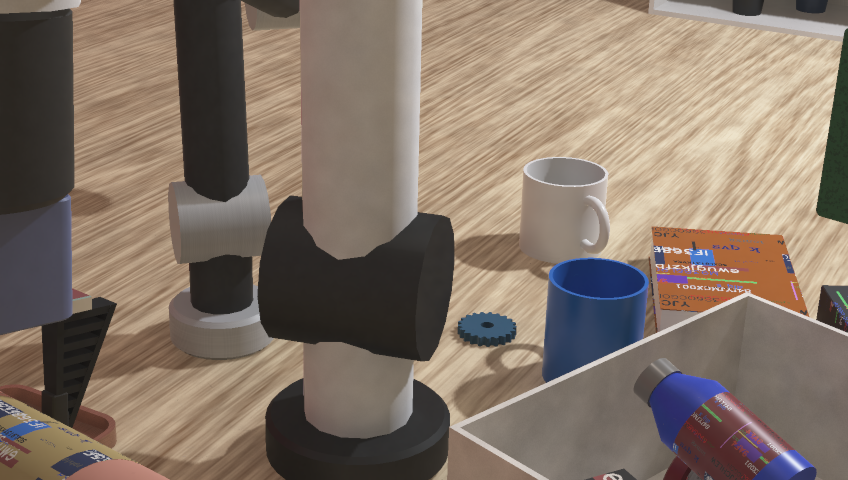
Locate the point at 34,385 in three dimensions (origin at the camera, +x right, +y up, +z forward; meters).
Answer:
(-0.311, -0.116, 1.097)

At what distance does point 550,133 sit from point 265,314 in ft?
2.725

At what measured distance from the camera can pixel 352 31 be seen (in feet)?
2.799

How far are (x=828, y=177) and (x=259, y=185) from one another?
611 mm

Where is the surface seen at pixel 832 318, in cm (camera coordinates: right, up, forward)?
(35.0, -6.7, 117.7)

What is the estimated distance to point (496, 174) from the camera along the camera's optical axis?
1567 mm

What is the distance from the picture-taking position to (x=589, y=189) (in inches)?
51.86

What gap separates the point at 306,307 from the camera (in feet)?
3.037

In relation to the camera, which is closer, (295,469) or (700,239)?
(295,469)

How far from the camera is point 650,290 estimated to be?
50.88 inches

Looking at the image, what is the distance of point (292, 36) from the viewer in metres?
2.093

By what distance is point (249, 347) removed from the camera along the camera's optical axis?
1.145 m

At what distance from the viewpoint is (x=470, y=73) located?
1936mm

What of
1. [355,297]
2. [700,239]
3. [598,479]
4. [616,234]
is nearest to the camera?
[598,479]

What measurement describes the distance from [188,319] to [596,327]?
335 millimetres

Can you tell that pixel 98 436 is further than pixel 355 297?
Yes

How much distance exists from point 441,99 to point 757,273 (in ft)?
2.196
